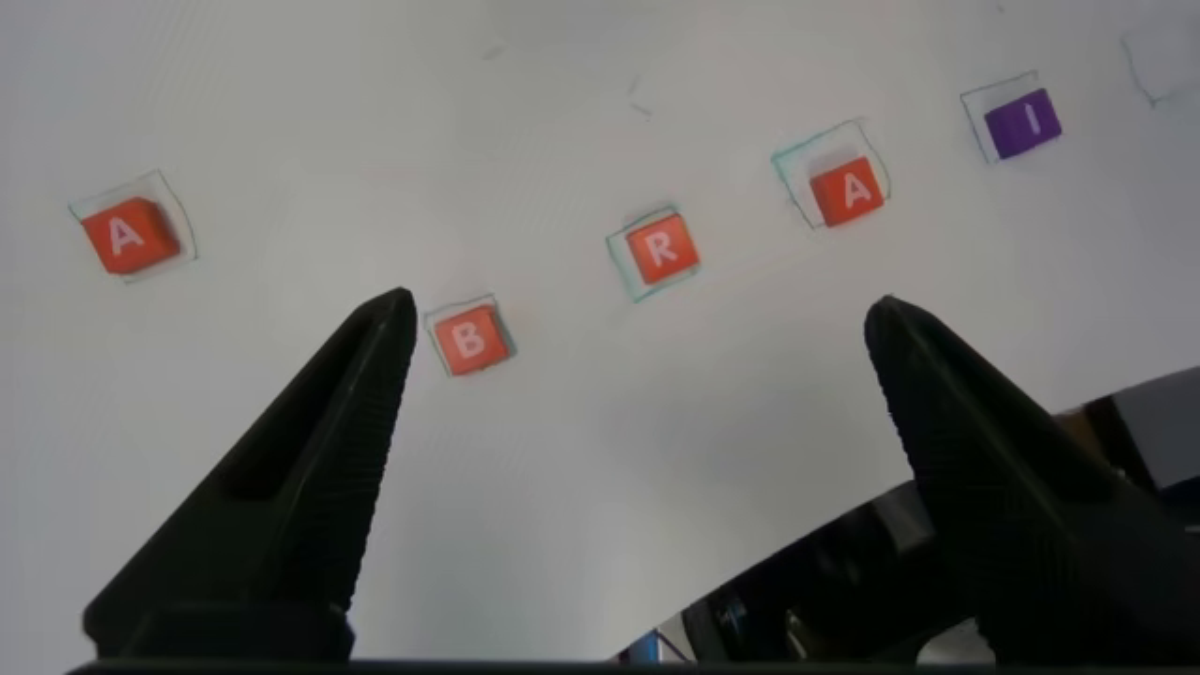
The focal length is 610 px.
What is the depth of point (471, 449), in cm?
33.3
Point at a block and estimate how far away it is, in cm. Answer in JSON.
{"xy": [135, 242], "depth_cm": 30.2}
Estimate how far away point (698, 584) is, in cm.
34.5
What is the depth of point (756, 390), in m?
0.347
